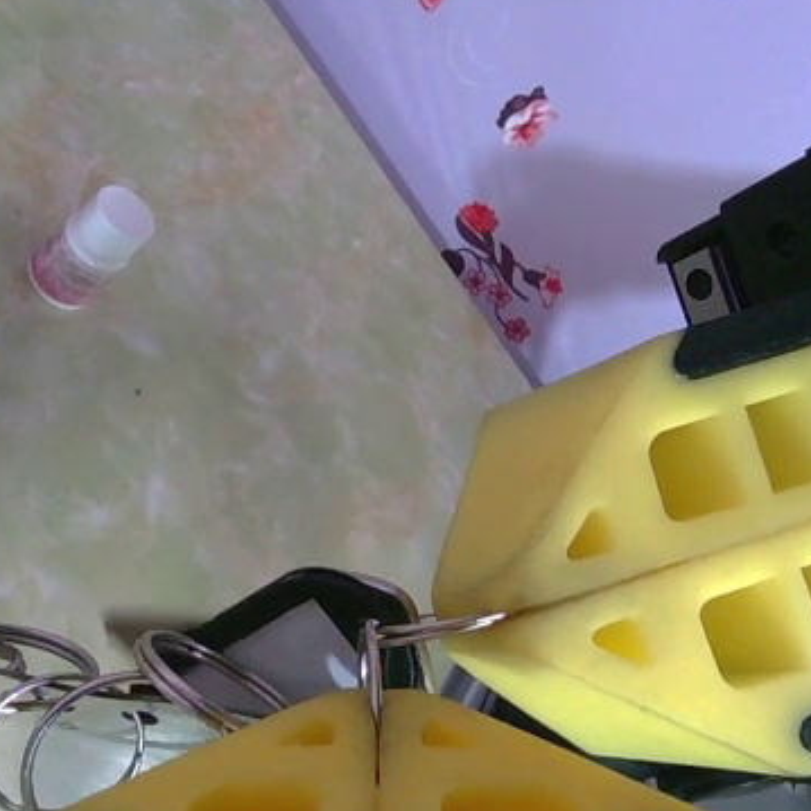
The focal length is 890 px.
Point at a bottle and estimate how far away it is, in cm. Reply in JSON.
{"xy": [105, 233], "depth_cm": 33.6}
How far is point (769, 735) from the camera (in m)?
0.094
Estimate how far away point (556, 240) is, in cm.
68.4
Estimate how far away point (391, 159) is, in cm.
71.2
